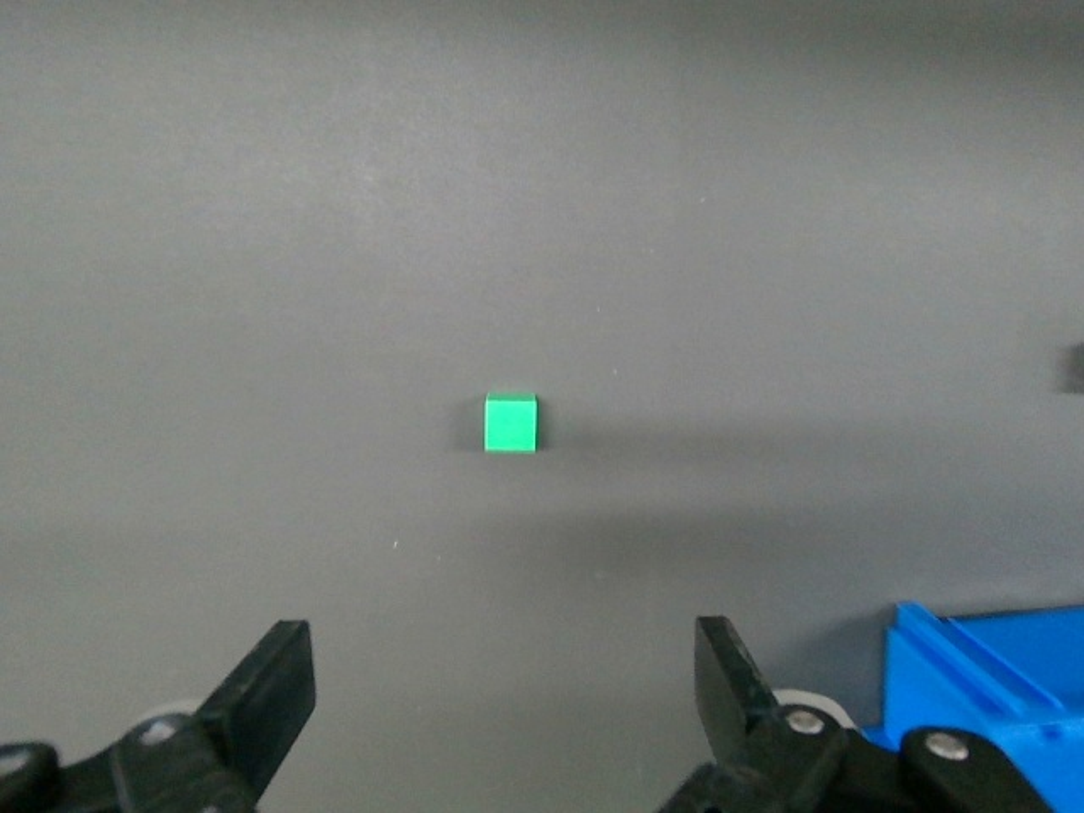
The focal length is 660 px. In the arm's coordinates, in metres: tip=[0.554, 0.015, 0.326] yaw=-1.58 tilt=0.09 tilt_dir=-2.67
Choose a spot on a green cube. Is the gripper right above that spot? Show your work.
Green cube: at (510, 410)
Spot straight below the gripper: (514, 431)
Offset right in the image ≈ -0.003 m
Offset up in the image ≈ 0.014 m
Image right, in the arm's axes = (cos(yaw), sin(yaw)) = (cos(-1.58), sin(-1.58)) = (-0.009, -1.000)
Image up, in the arm's axes = (-sin(yaw), cos(yaw)) = (1.000, -0.009)
Move = offset right · image right + offset up · image up = -0.003 · (-0.009, -1.000) + 0.014 · (1.000, -0.009) = (0.014, 0.003) m
Target = tip + move = (0.554, 0.015) + (0.014, 0.003) = (0.568, 0.018) m
Length of the move = √(0.014² + 0.003²) = 0.014 m
Lined up (within 0.02 m)? 0.014 < 0.02, so yes
